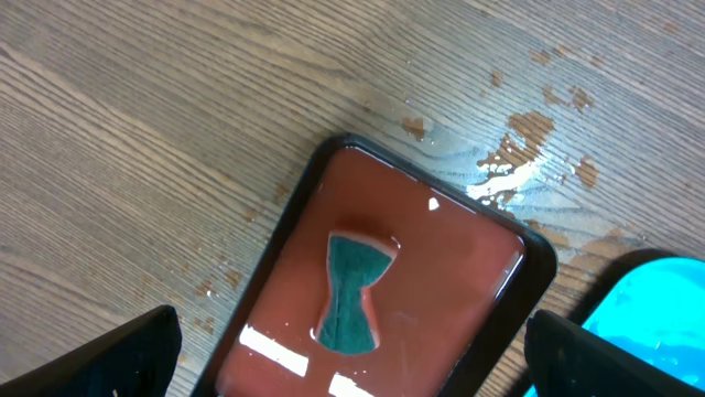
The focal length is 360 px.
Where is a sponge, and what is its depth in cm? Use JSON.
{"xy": [360, 254], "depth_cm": 26.3}
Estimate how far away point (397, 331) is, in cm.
29.8
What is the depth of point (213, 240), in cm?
30.5
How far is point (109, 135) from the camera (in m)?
0.302
